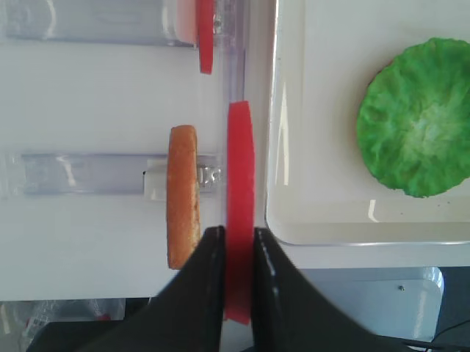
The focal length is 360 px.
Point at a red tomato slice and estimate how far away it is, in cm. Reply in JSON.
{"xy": [240, 184], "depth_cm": 10.1}
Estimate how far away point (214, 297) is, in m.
0.080
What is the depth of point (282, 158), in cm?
29.7
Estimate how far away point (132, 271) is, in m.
0.304
